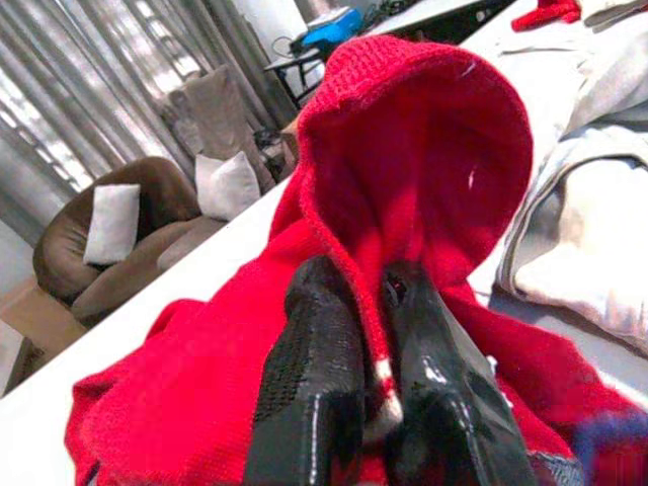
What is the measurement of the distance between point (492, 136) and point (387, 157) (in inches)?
0.92

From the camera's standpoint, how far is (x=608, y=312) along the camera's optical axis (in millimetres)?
203

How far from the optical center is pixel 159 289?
2.007ft

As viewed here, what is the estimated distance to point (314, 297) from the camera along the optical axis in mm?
71

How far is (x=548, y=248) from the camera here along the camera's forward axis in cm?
25.2

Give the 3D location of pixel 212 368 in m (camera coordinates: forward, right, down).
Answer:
(0.100, -0.027, 0.030)

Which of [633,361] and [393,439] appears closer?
[393,439]

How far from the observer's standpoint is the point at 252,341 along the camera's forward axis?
0.341 feet

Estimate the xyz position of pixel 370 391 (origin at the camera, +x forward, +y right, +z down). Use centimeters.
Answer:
(6.6, 0.7, 2.4)

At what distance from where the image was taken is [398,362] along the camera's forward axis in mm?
67

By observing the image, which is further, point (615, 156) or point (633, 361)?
point (615, 156)

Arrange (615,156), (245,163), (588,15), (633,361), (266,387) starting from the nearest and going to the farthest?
1. (266,387)
2. (633,361)
3. (615,156)
4. (588,15)
5. (245,163)

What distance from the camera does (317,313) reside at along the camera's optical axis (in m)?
0.068

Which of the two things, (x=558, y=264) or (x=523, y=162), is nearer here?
(x=523, y=162)

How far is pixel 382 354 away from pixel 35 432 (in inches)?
21.85

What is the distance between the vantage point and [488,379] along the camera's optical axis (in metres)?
0.062

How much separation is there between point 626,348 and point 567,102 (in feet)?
0.570

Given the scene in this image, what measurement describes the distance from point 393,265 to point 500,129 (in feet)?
0.121

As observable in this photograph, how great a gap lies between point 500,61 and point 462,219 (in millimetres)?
606

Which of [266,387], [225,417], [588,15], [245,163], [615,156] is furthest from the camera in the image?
[245,163]

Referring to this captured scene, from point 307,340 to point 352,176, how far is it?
0.133ft

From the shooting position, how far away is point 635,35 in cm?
28.1

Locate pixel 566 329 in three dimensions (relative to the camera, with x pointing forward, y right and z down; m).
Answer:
(0.226, 0.135, 0.047)
